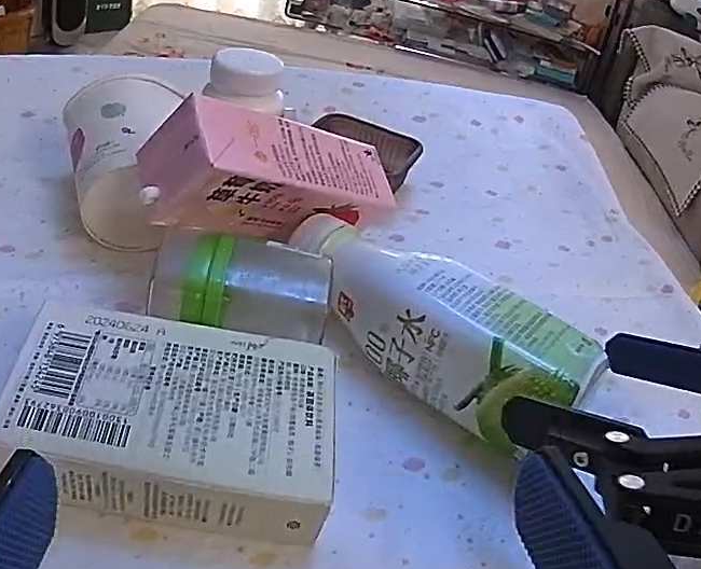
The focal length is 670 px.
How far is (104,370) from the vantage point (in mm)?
221

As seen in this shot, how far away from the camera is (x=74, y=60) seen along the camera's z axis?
17.39 inches

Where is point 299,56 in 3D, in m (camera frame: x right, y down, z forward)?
(-0.164, -0.777, 2.166)

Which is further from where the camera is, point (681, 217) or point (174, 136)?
point (681, 217)

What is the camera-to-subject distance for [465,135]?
50.1cm

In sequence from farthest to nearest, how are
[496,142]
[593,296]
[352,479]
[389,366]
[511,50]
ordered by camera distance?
[511,50] → [496,142] → [593,296] → [389,366] → [352,479]

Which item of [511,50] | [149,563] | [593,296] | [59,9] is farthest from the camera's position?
[511,50]

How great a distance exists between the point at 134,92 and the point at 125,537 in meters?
0.23

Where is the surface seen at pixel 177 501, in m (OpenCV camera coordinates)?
(-0.056, 0.071, 0.204)

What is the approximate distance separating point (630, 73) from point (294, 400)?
2.42 metres

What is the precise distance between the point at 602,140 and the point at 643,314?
1974mm

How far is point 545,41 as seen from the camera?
2.50 m

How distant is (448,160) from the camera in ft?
1.56

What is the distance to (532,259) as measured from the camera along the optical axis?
40.1 cm

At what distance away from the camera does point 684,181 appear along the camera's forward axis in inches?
66.18

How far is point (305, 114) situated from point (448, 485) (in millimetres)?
302

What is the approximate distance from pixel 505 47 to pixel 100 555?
2601mm

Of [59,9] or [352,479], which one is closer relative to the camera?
[352,479]

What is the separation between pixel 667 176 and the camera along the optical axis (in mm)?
1776

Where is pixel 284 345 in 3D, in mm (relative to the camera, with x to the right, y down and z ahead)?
(-25, 23, 253)

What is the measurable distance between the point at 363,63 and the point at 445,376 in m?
2.13

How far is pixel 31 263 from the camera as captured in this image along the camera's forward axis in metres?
0.30

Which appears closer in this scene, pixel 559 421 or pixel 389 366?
pixel 559 421
